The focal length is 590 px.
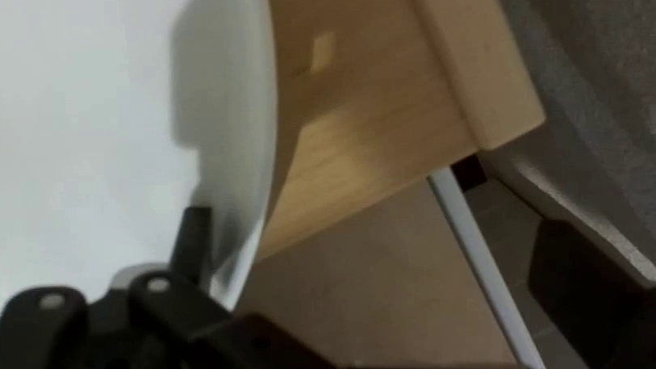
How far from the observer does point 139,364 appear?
0.113 metres

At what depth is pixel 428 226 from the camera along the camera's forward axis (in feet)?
0.700

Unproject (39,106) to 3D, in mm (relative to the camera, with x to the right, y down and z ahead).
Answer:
(-75, -20, 148)

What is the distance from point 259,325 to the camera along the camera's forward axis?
0.318 ft

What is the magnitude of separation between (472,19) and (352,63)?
3.1 cm

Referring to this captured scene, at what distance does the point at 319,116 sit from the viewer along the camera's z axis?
15.7 centimetres

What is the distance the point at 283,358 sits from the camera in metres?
0.090

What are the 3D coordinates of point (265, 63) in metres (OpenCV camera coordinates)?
(-0.015, -0.029, 0.140)

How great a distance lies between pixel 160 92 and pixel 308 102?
3.8 cm

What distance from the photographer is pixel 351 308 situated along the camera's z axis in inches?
8.68

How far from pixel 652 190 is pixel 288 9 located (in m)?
0.321

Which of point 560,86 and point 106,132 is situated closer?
point 106,132

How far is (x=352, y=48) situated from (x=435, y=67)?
2.2 centimetres

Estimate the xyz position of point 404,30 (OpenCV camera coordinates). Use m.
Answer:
(0.019, -0.039, 0.151)

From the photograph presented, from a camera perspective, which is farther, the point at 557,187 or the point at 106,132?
the point at 557,187

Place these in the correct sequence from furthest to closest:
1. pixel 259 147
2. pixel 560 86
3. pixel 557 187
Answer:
1. pixel 557 187
2. pixel 560 86
3. pixel 259 147

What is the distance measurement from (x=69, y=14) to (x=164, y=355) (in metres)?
0.085

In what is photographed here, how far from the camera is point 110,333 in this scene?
0.108m

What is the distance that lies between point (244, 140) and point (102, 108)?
0.125ft

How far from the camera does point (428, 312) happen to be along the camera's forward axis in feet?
0.740

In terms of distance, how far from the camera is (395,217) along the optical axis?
8.27 inches

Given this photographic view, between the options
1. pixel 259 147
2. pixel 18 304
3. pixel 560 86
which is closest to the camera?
pixel 18 304
